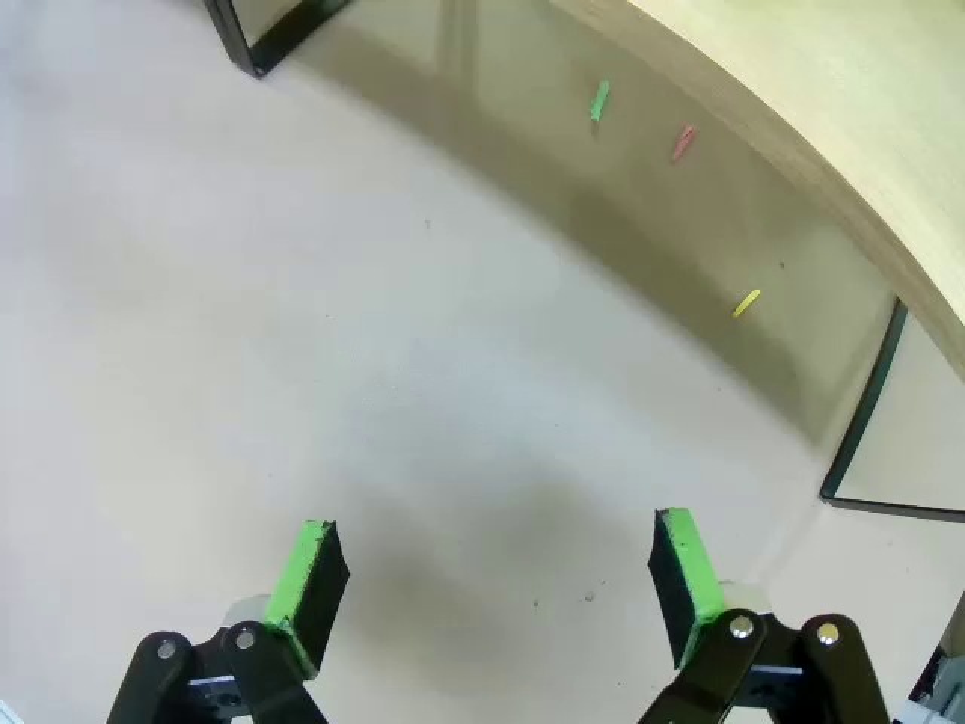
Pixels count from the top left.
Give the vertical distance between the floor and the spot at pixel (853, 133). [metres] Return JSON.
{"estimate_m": 0.163}

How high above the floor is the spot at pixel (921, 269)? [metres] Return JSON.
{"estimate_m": 0.162}

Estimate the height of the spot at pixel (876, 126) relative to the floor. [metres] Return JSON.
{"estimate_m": 0.163}

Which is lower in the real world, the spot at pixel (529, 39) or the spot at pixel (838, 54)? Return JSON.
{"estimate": "spot at pixel (529, 39)"}

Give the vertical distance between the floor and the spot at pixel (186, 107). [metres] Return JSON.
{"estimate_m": 0.000}

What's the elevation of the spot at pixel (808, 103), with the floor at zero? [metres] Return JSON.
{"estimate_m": 0.163}

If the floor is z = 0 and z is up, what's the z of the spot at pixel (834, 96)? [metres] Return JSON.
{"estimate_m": 0.163}

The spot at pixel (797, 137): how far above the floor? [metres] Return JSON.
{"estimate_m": 0.161}

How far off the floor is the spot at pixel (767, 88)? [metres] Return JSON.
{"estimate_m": 0.162}

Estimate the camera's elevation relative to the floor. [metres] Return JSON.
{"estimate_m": 0.247}

